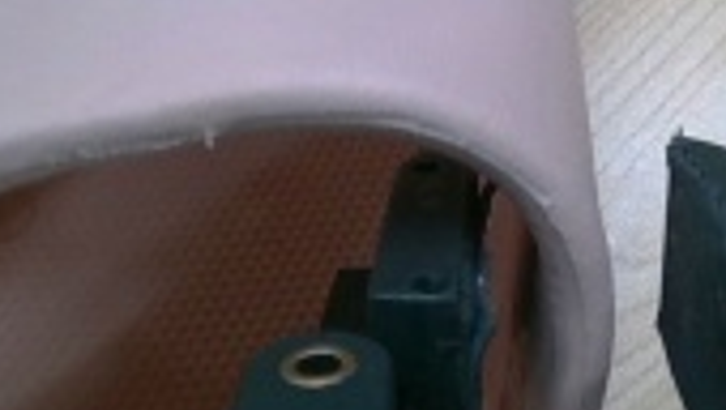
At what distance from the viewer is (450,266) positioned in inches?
2.96

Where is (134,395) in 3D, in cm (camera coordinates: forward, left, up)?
(13.5, 3.1, -2.6)

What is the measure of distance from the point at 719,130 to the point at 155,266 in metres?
0.099

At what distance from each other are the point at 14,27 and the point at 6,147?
0.016 m

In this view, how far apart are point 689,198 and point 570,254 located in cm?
3.0

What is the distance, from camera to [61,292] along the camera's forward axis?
5.53 inches

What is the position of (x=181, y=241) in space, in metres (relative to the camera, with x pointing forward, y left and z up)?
(0.147, 0.027, -0.005)

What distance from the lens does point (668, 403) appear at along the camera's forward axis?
0.140 meters

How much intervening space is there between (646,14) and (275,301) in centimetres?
9.1

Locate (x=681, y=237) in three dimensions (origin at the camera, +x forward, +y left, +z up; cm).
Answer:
(9.3, -3.3, -0.3)

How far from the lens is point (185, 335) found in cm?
14.1

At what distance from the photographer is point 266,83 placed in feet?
0.207

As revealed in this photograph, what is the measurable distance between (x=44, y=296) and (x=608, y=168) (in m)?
0.092

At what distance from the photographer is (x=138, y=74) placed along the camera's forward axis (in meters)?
0.066

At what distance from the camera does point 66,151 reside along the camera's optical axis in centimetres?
6.4

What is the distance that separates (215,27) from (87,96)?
10mm

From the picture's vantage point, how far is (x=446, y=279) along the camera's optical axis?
74mm

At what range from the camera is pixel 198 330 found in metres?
0.141
